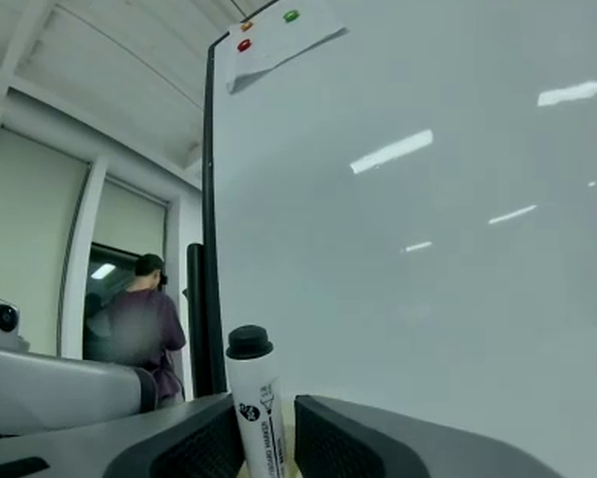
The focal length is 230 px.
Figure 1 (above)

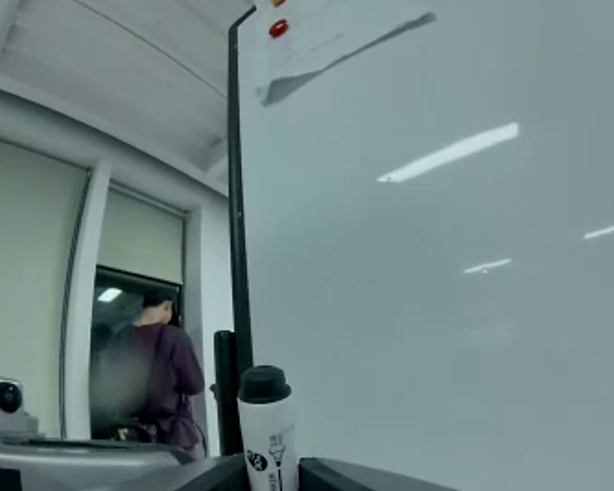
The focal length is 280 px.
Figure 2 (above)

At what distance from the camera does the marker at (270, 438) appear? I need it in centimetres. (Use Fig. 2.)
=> 7.1 cm.
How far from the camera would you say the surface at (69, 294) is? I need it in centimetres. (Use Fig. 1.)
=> 96.0 cm.
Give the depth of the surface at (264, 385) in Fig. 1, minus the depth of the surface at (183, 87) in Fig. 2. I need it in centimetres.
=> -161.0 cm.
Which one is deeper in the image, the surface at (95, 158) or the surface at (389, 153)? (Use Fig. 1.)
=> The surface at (95, 158).
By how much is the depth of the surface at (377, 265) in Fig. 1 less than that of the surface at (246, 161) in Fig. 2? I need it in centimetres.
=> 14.0 cm.
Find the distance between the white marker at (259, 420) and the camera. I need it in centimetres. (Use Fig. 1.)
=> 7.3 cm.
